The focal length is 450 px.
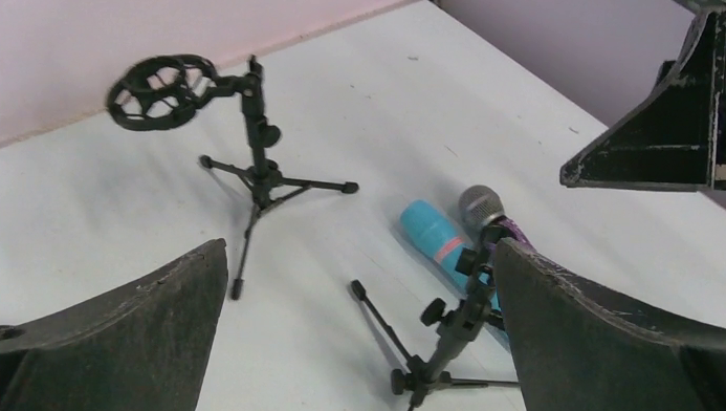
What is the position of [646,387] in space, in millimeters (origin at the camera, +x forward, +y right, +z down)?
(69, 44, 28)

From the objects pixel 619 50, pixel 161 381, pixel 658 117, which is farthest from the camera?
pixel 619 50

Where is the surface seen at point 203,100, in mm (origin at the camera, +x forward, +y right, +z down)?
(373, -133, -88)

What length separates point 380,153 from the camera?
0.606 meters

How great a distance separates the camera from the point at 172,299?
4.19 inches

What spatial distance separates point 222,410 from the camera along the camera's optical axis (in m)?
0.405

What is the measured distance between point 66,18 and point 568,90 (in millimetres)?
749

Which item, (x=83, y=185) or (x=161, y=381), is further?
(x=83, y=185)

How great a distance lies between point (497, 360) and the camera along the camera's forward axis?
1.495ft

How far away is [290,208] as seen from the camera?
54.0 centimetres

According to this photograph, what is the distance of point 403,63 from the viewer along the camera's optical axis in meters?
0.729

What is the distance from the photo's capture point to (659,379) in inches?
2.60

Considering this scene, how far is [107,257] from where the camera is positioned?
1.578 feet

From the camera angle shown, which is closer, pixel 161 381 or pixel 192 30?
pixel 161 381

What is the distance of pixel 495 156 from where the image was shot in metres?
0.622

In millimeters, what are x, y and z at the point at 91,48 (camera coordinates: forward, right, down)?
(563, -344, -199)

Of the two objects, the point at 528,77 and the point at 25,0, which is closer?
the point at 25,0

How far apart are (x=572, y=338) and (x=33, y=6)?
2.048ft

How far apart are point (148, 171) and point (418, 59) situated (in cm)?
45.0

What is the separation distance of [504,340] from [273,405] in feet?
0.779

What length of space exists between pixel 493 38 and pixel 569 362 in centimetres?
85.3

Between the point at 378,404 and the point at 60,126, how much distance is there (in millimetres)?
540

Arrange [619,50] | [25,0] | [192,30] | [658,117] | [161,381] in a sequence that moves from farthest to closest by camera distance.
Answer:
[619,50], [192,30], [25,0], [658,117], [161,381]
